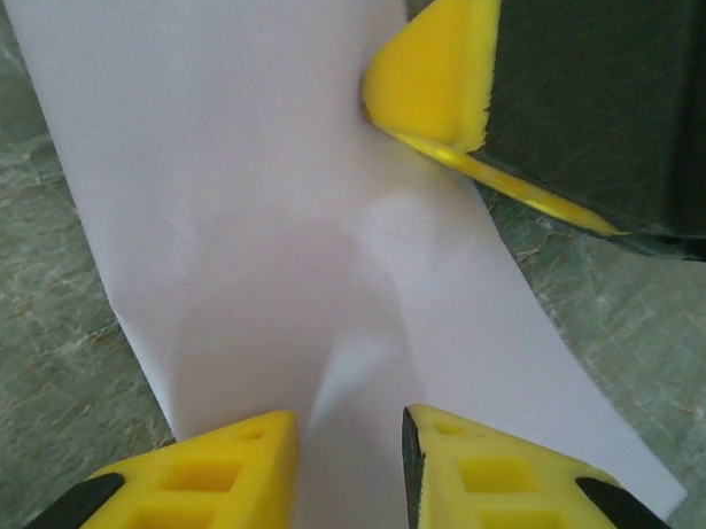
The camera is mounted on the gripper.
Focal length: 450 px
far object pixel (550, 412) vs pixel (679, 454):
pixel (679, 454)
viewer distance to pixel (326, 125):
0.113 m
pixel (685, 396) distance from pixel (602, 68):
0.137 m
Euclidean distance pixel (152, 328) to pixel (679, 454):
0.171 m
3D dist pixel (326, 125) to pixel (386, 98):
0.018 m
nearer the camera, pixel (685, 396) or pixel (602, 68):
pixel (602, 68)
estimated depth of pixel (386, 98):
0.102 m
